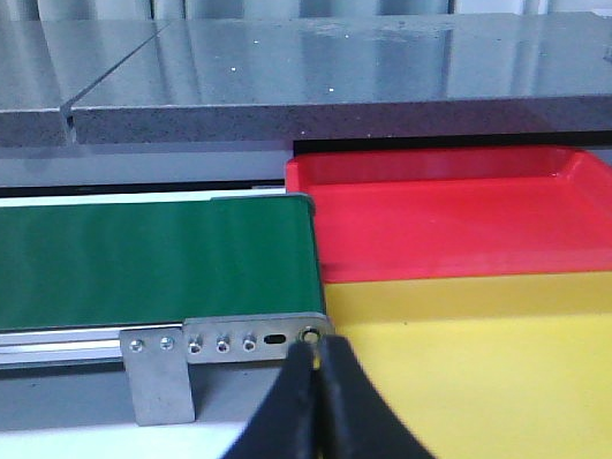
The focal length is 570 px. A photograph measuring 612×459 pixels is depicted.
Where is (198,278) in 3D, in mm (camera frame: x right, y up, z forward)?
(-64, -29, 341)

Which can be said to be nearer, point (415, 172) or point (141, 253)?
point (141, 253)

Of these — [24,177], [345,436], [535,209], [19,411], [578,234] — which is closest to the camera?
[345,436]

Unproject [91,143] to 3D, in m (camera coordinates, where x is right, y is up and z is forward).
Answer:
(-0.218, 0.087, 0.584)

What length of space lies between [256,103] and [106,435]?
1.162ft

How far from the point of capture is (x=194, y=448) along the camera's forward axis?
1.045 feet

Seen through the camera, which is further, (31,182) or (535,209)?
(31,182)

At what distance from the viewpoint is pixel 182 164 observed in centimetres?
61.9

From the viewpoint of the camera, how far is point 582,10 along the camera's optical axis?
3.838 ft

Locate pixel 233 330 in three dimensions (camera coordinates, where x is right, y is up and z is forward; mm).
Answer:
(-39, -54, 304)

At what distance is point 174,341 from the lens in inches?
12.06

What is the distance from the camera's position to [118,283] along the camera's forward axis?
0.339 meters

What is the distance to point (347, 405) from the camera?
8.6 cm

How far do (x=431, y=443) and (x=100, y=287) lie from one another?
0.681ft

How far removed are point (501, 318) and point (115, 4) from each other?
40.23 inches

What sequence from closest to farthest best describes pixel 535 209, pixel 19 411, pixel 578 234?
pixel 19 411 → pixel 578 234 → pixel 535 209

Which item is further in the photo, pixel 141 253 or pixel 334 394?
pixel 141 253

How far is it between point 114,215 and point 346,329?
18.7 centimetres

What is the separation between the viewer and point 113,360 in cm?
31.4

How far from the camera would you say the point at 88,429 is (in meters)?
0.333

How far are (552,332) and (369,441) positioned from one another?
0.357 m

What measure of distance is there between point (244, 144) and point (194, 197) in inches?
3.09

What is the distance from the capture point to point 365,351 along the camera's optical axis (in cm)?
38.2
